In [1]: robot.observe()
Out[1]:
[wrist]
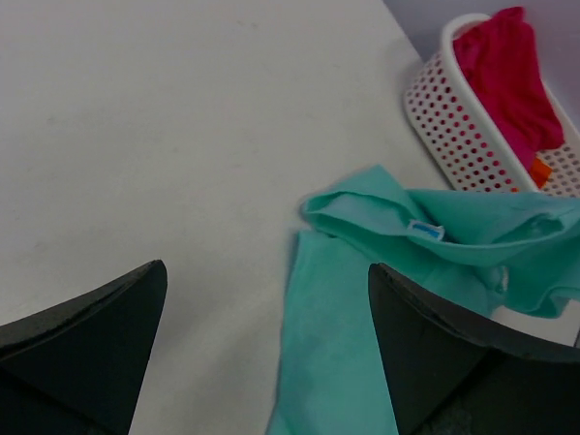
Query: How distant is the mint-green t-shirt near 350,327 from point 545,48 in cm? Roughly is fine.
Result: Looks like 48 centimetres.
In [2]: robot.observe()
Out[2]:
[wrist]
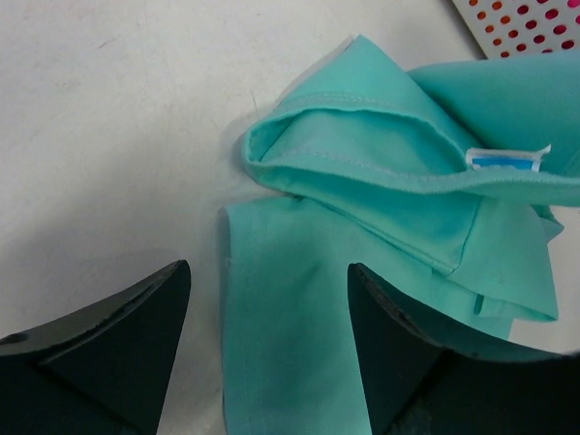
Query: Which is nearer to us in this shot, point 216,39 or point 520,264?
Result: Point 216,39 is the nearer one.
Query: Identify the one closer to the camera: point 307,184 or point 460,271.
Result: Point 307,184, I think.
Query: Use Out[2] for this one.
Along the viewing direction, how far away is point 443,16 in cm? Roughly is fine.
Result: 28 centimetres from the camera.
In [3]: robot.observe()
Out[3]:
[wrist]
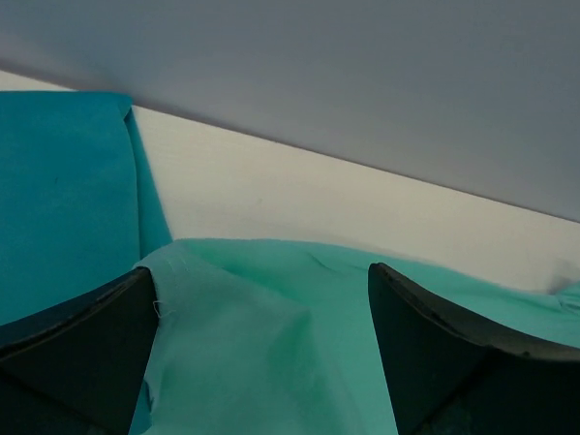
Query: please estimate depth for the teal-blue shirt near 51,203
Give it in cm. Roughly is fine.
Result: 23 centimetres, roughly.
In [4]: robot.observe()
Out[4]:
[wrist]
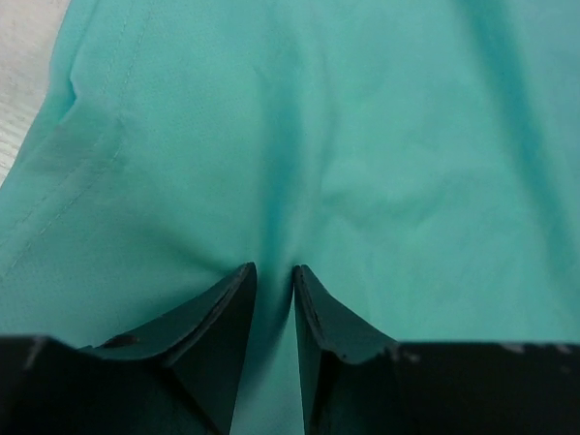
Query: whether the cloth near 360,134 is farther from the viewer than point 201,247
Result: Yes.
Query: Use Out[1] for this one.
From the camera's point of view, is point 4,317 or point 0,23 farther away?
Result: Point 0,23, I'd say.
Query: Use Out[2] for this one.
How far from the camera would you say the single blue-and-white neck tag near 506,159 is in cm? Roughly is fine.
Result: Somewhere near 19 centimetres.
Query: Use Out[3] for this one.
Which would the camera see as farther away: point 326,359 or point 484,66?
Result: point 326,359
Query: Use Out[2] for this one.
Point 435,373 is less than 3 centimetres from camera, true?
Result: No.
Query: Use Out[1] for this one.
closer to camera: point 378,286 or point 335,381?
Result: It looks like point 378,286 is nearer.
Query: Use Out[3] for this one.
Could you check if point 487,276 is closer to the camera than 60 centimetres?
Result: Yes.
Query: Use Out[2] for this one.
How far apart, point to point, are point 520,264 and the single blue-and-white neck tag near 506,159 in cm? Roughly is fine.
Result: About 7 centimetres.
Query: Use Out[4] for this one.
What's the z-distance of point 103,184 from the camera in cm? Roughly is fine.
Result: 13 centimetres.
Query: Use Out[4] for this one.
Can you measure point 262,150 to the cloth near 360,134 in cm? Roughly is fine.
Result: It's about 5 centimetres.
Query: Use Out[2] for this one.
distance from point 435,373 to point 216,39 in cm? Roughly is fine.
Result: approx 16 centimetres
